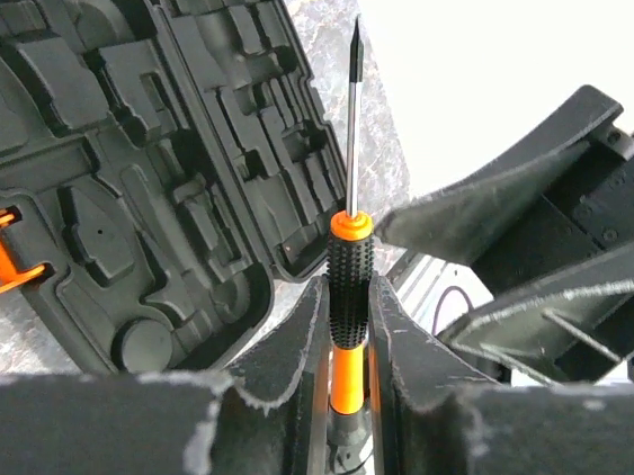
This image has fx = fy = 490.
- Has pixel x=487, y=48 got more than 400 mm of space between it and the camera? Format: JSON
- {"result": true}
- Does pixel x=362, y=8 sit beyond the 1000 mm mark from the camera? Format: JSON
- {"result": false}
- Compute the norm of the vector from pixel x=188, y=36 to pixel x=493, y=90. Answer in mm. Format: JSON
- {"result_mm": 426}
